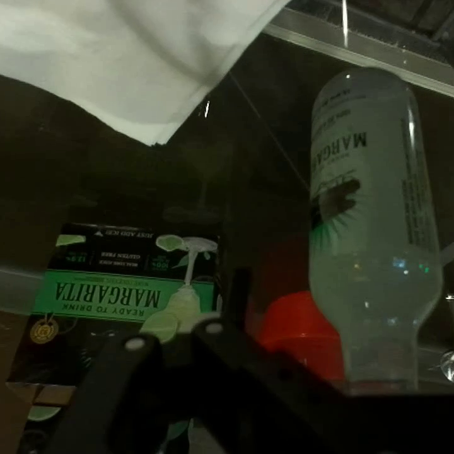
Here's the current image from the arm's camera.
Seen from the camera, the box at (110, 299) lies at a depth of 29 cm.
From the image, the width of the bottle at (375, 208) is estimated at 4 cm.
